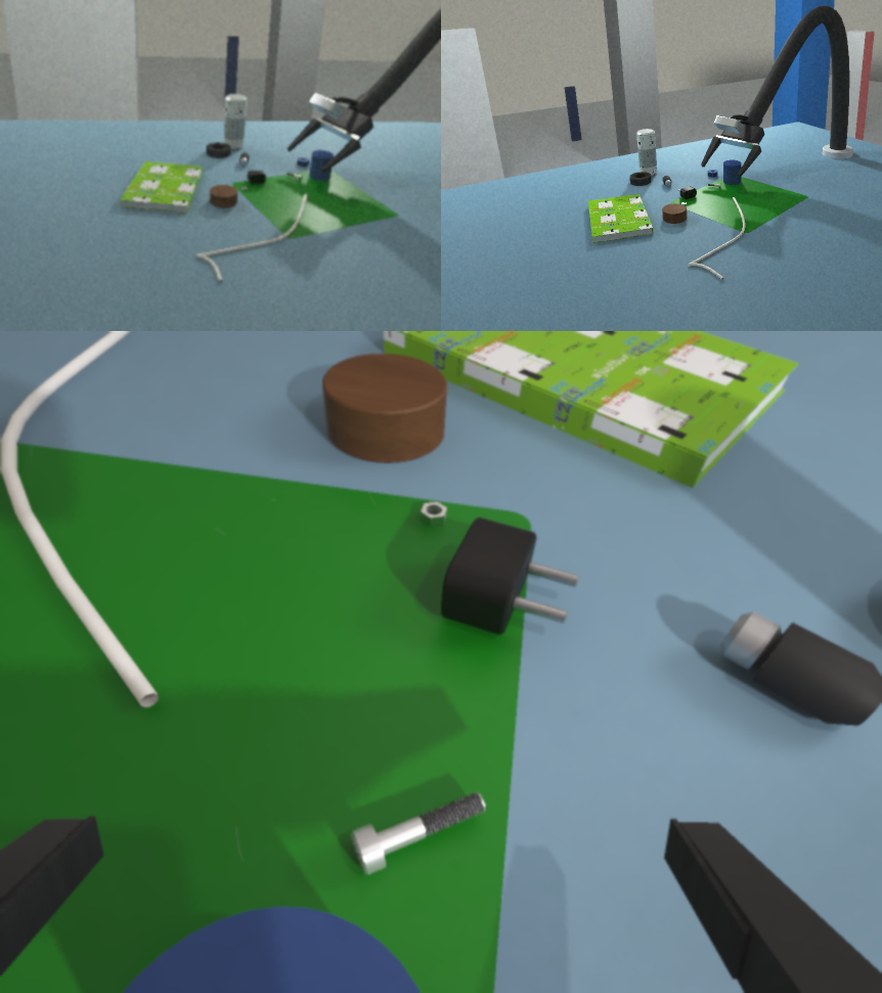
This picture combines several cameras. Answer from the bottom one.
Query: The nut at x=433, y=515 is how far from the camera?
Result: Its depth is about 0.233 metres.
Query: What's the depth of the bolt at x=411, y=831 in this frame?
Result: Estimated at 0.145 metres.
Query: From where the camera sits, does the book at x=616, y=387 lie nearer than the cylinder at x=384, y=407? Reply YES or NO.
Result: NO
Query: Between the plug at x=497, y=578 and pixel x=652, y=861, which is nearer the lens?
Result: Pixel x=652, y=861 is closer.
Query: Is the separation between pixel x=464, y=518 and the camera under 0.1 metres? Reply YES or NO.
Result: NO
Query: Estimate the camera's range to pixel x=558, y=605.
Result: 0.212 metres from the camera.
